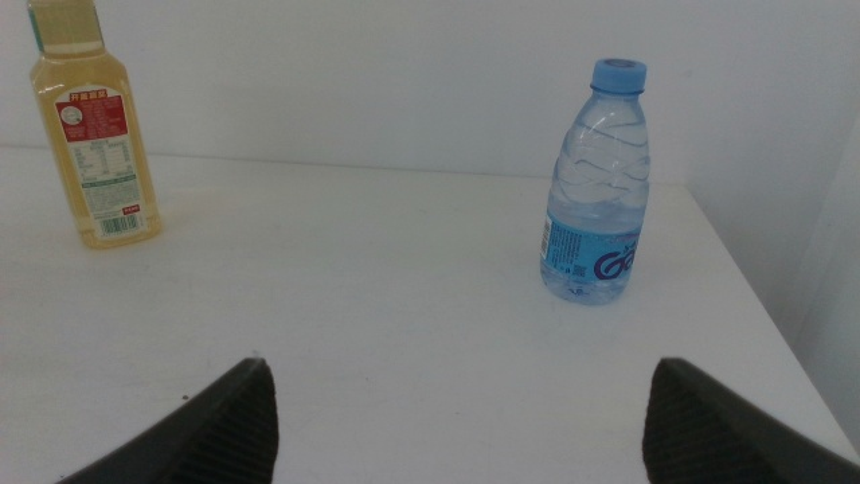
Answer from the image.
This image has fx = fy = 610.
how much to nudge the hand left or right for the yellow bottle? 247 millimetres to the left
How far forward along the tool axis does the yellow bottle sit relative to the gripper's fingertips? roughly 330 millimetres
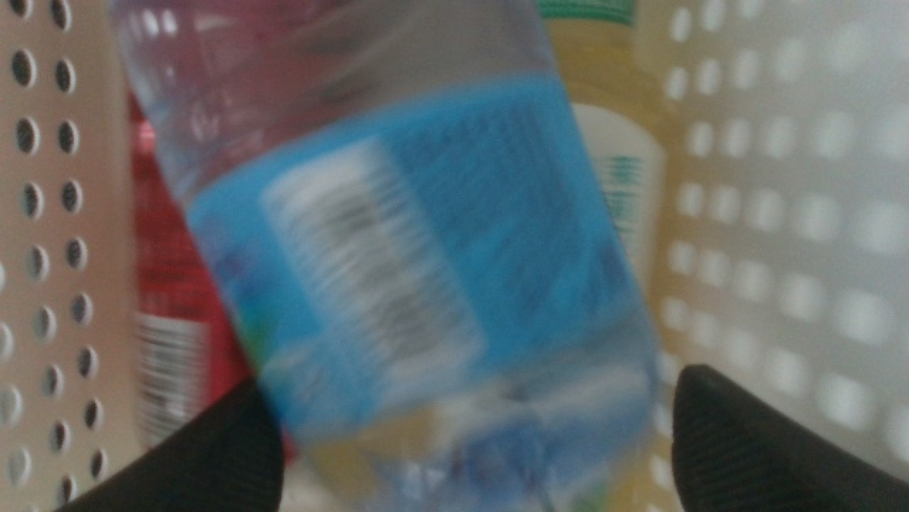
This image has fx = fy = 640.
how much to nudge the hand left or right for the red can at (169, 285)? 79 millimetres to the left
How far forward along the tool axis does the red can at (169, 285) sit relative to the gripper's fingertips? roughly 57 millimetres
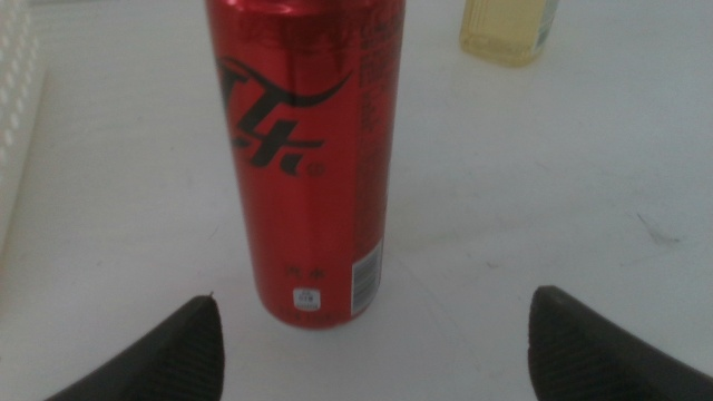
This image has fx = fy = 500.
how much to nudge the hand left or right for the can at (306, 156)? 18 millimetres to the left
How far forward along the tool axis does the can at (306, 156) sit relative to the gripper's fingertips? roughly 40 millimetres
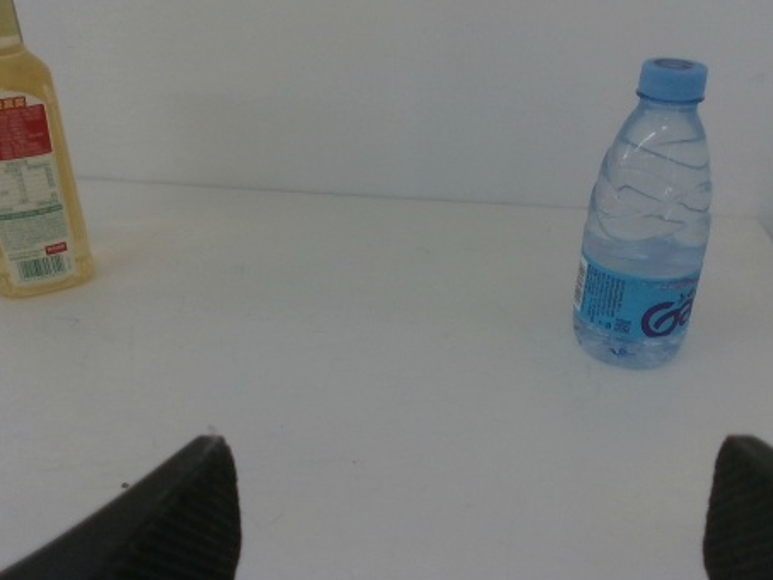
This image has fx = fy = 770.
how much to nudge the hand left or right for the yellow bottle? 243 millimetres to the left
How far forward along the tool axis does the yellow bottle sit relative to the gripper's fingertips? roughly 332 millimetres
